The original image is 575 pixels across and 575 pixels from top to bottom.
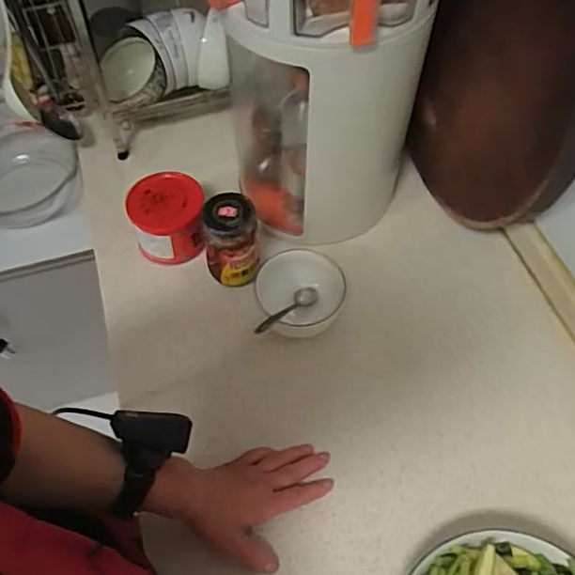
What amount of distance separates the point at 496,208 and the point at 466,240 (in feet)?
0.193

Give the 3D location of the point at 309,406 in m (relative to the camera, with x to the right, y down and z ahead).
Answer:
(0.026, 0.138, 0.696)

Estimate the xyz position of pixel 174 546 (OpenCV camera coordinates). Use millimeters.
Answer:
(-109, 249, 575)

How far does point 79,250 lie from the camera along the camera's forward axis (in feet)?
2.753

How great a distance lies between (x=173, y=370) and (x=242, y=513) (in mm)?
201

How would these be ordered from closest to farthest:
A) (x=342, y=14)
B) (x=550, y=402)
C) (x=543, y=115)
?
(x=342, y=14) → (x=543, y=115) → (x=550, y=402)

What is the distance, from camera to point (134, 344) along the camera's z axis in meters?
0.717

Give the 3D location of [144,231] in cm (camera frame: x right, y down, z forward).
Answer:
(-16.9, -6.6, 70.7)

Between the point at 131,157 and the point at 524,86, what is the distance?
20.72 inches

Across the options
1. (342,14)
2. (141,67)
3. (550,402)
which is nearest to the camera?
(342,14)

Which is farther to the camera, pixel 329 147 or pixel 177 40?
pixel 177 40

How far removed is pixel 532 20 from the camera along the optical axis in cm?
58.6

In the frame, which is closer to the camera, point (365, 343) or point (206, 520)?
point (206, 520)

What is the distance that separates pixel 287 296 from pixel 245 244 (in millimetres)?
91

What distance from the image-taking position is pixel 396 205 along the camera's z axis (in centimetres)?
85.1

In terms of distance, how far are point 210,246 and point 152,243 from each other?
0.264ft

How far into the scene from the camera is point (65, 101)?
2.593 ft

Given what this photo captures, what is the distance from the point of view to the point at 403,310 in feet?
2.530

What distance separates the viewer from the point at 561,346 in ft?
2.421

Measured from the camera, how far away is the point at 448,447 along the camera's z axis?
2.219ft

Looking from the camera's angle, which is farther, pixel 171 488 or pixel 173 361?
pixel 173 361

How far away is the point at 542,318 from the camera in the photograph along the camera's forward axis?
2.494 ft
